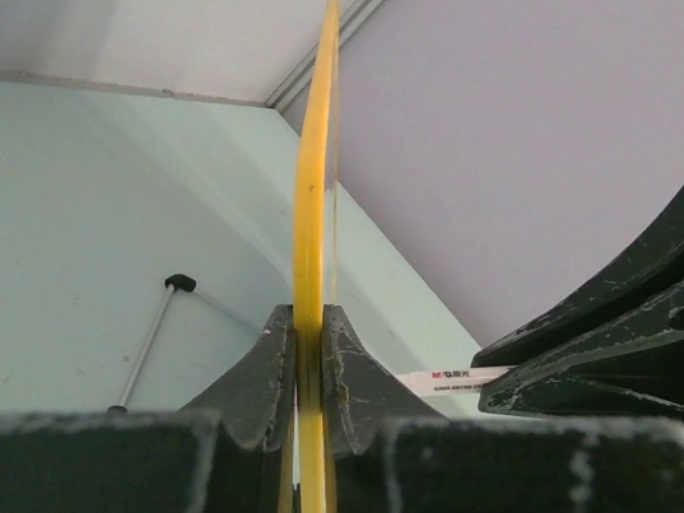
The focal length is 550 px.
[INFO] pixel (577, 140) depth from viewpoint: 31.1 inches.
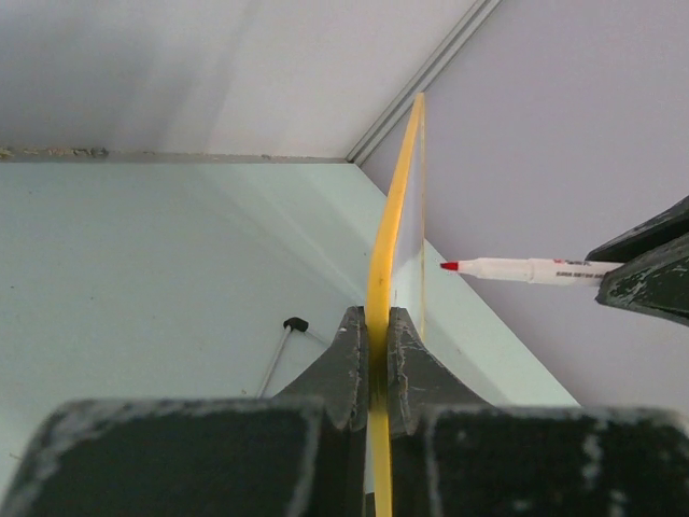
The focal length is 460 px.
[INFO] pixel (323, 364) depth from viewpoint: 3.8 inches.
